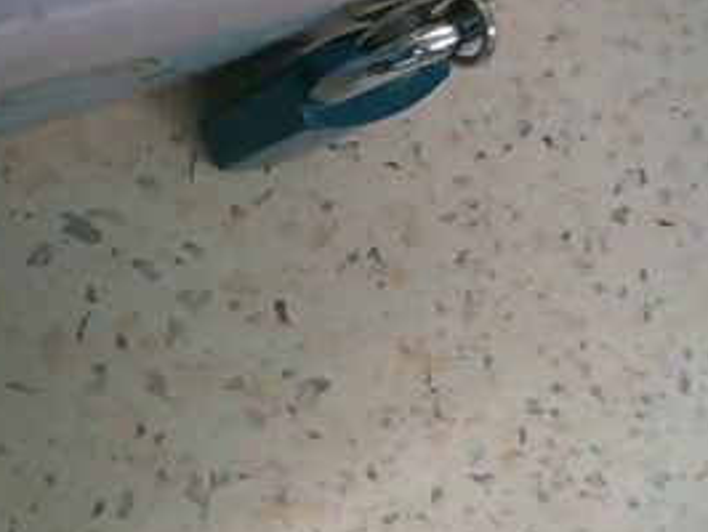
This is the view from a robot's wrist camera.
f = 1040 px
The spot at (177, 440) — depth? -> 13.7 cm
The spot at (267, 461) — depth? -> 14.3 cm
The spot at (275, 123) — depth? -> 12.6 cm
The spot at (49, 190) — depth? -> 13.1 cm
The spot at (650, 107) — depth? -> 19.2 cm
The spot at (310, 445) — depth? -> 14.7 cm
